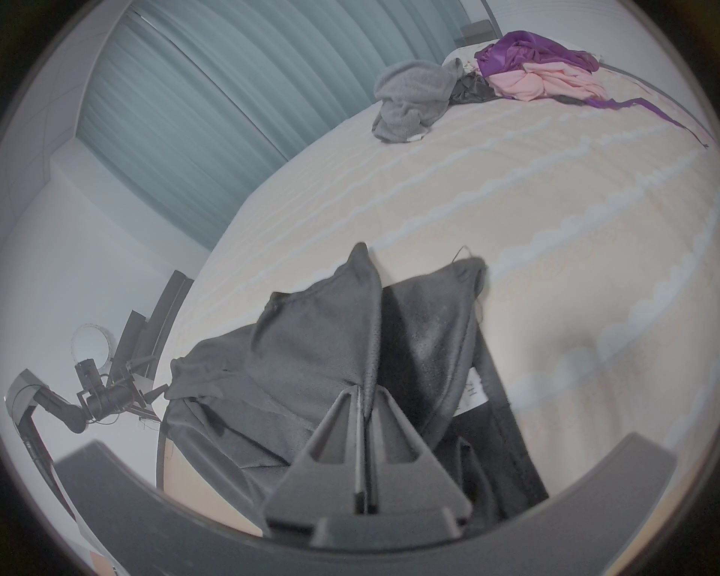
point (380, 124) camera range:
30 cm
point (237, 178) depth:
141 cm
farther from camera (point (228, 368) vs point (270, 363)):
Point (228, 368)
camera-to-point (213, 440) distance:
14 cm
